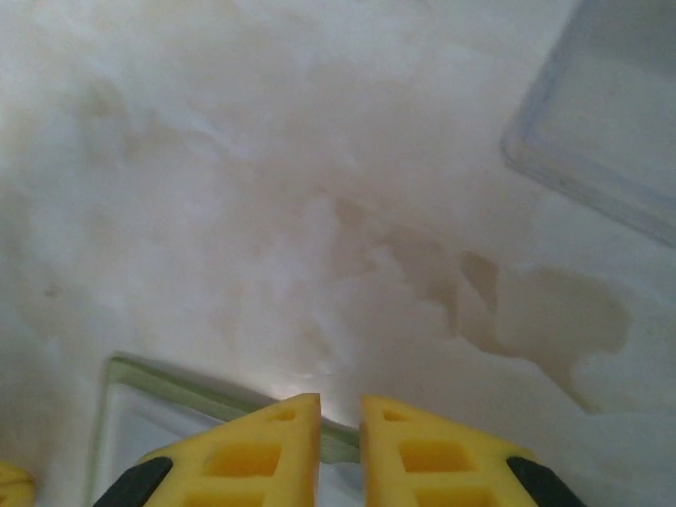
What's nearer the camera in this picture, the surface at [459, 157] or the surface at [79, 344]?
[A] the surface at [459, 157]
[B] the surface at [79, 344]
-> A
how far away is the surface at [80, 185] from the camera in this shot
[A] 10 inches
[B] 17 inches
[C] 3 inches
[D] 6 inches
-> D
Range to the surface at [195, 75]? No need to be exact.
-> 5 inches
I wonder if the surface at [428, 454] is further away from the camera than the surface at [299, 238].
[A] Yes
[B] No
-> B
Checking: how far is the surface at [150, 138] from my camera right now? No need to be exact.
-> 5 inches
